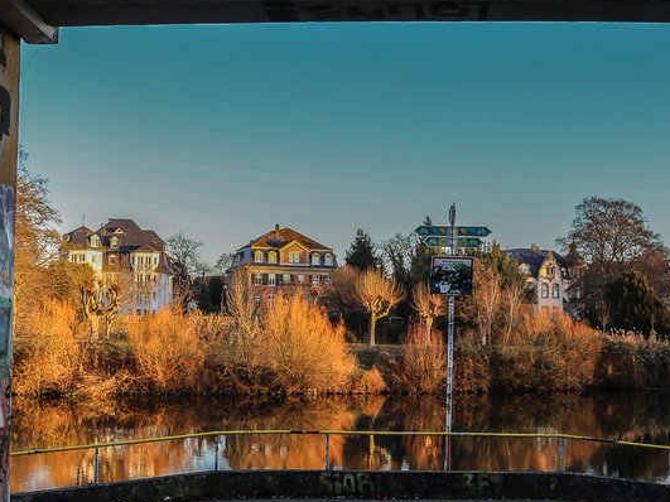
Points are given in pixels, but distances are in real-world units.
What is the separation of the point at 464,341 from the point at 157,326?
47.7 ft

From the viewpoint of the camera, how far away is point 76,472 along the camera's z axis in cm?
1851

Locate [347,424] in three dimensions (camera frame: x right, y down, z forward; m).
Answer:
(0.40, 5.78, 28.50)

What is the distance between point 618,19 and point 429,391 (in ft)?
101

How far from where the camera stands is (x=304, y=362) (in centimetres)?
3393

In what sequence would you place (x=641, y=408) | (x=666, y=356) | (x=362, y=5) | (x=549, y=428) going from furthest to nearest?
1. (x=666, y=356)
2. (x=641, y=408)
3. (x=549, y=428)
4. (x=362, y=5)

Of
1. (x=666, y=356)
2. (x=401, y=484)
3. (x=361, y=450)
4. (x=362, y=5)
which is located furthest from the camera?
(x=666, y=356)

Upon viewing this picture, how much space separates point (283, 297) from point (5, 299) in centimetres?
3341

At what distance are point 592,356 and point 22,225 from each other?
25888 millimetres

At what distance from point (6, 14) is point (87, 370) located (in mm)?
28419

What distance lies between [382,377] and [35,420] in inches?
575

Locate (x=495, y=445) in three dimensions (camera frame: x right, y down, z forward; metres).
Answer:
(4.51, 5.51, 24.37)

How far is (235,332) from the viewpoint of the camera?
35202 millimetres

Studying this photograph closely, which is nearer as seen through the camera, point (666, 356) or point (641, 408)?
point (641, 408)

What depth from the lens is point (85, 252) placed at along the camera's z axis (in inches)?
2584

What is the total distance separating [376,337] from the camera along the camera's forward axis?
178 feet

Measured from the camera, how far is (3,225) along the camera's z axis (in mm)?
5719

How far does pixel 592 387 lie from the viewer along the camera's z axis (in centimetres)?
4037

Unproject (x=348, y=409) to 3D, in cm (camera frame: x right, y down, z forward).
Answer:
(49, 592, 3201)

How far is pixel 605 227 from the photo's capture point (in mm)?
56357

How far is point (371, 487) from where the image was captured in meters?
11.5

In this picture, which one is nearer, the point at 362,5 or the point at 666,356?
the point at 362,5
